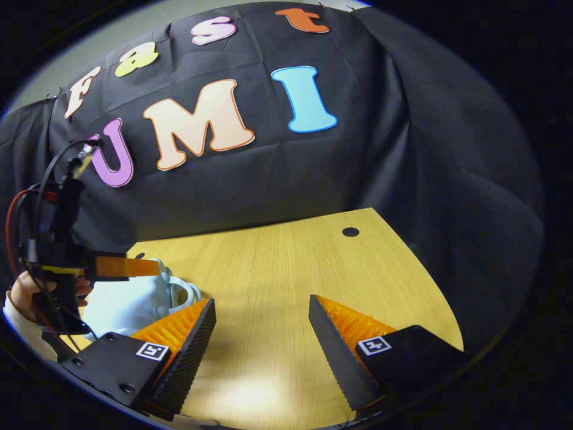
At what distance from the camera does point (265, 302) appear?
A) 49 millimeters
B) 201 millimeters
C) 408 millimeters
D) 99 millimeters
C
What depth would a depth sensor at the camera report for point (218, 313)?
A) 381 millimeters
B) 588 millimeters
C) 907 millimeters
A
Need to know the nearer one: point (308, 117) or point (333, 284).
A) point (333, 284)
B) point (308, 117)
A
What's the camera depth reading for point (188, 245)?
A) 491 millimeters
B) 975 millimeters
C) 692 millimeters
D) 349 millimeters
C
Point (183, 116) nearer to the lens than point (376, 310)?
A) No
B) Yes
A
